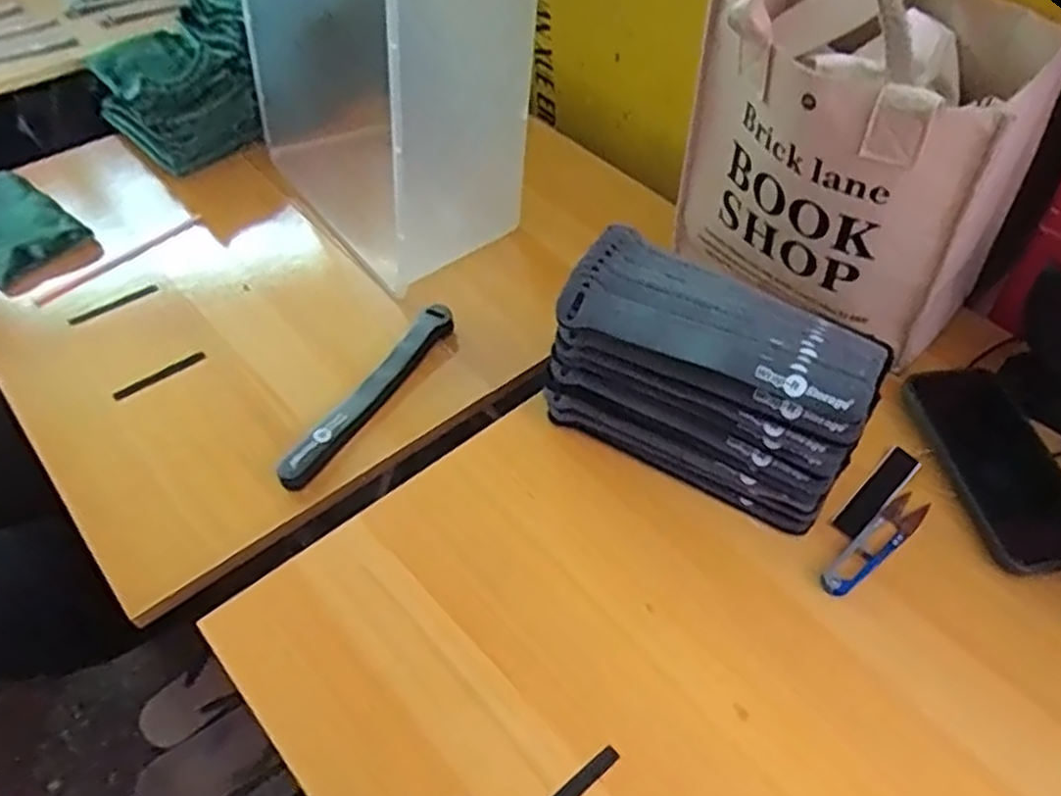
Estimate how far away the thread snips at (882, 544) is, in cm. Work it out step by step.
Edges: (831, 596), (926, 502)
Physical size: about 8.7 cm
Size in pixels = sqrt((926 - 831)^2 + (596 - 502)^2) = 134 px
Focal length: about 740 px
Depth = focal length * physical size / size in pixels = 740 * 8.7 / 134 = 48.0 cm
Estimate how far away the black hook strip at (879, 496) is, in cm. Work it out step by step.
Edges: (909, 454), (842, 535)
Physical size: about 7.2 cm
Size in pixels = sqrt((909 - 842)^2 + (535 - 454)^2) = 105 px
Depth = focal length * physical size / size in pixels = 740 * 7.2 / 105 = 50.7 cm
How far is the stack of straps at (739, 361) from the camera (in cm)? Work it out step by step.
Edges: (554, 305), (854, 449)
Physical size: about 22.3 cm
Size in pixels = sqrt((854 - 554)^2 + (449 - 305)^2) = 333 px
Depth = focal length * physical size / size in pixels = 740 * 22.3 / 333 = 49.6 cm
